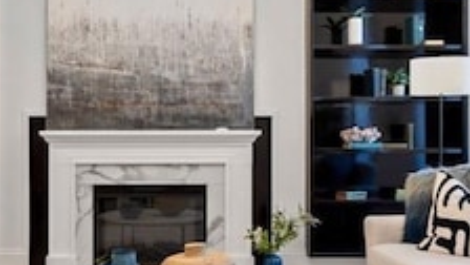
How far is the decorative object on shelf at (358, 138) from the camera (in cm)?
489.8
